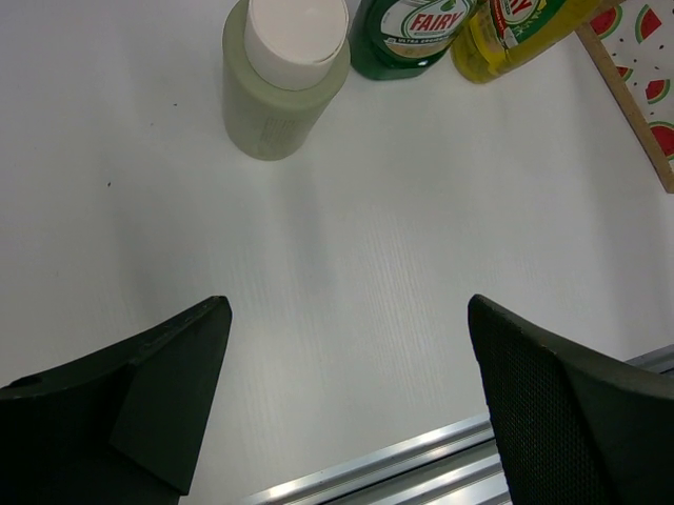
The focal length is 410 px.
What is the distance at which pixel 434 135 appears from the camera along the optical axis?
0.377m

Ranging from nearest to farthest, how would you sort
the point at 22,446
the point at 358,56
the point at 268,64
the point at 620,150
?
the point at 22,446
the point at 268,64
the point at 358,56
the point at 620,150

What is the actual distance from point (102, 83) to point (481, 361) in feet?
1.066

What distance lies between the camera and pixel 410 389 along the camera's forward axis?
363 millimetres

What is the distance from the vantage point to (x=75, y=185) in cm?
29.7

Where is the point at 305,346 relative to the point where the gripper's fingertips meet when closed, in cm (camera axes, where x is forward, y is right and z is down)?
(19.0, -3.1, 5.8)

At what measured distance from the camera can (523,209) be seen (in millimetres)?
400

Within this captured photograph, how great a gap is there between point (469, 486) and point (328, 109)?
1.191 ft

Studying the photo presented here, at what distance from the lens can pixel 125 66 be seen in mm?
308

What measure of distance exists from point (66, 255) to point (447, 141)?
1.068ft

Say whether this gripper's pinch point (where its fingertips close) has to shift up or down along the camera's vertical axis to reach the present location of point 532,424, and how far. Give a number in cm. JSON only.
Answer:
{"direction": "down", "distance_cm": 2.0}

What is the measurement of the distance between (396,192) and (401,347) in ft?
0.451

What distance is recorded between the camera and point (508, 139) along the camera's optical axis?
0.398m

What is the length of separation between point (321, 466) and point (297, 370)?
0.275ft

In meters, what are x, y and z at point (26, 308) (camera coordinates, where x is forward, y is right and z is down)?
(0.287, -0.223, 0.039)

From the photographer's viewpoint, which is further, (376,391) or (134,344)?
(376,391)

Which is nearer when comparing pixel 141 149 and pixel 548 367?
pixel 548 367

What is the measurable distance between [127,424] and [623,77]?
0.524 metres

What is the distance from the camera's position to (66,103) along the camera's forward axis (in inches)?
11.70

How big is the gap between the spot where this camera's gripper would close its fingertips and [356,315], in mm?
206

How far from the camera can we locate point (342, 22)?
19.4cm

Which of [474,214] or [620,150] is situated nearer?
[474,214]

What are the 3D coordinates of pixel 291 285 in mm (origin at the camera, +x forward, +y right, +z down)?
(338, -42, 27)

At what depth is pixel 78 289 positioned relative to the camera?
0.296 meters

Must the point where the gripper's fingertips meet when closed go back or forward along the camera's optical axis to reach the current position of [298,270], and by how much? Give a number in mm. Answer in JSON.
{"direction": "forward", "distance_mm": 190}

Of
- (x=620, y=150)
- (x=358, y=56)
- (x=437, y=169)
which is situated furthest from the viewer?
(x=620, y=150)

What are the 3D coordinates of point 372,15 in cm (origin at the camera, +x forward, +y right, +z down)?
(28.4, 2.1, -16.6)
